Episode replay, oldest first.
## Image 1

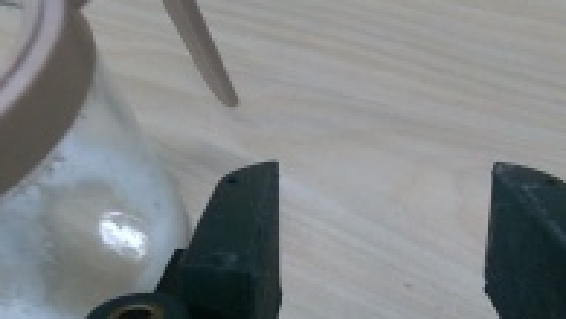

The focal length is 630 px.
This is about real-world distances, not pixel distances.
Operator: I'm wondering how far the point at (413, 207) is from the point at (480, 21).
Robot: ~9.0 cm
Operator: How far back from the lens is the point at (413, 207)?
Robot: ~19.8 cm
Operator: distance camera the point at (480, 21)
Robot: ~24.3 cm
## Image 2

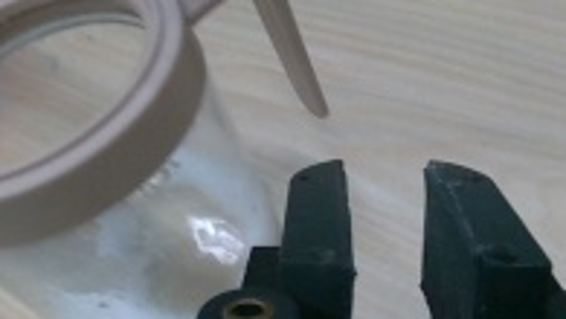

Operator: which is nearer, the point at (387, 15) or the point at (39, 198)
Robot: the point at (39, 198)
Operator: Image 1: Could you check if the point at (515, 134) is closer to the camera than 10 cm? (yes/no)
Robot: no
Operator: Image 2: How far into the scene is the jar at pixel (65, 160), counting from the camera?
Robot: ~12.8 cm
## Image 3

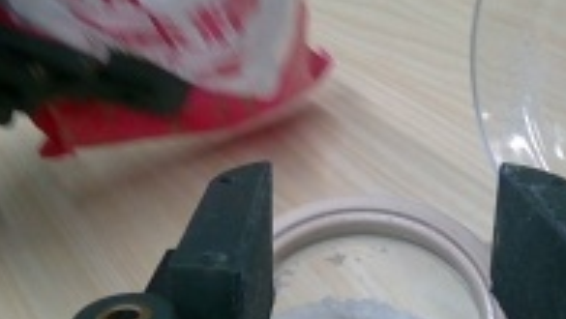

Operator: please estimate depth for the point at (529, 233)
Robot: ~8.6 cm
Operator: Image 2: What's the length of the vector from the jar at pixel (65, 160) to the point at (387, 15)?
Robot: ~18.1 cm
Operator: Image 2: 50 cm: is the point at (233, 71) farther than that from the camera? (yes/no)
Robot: no
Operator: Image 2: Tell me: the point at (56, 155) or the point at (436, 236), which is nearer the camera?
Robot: the point at (436, 236)
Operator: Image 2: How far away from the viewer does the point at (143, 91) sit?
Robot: ~13.6 cm
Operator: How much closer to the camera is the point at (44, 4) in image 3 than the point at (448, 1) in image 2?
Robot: 4.0 cm
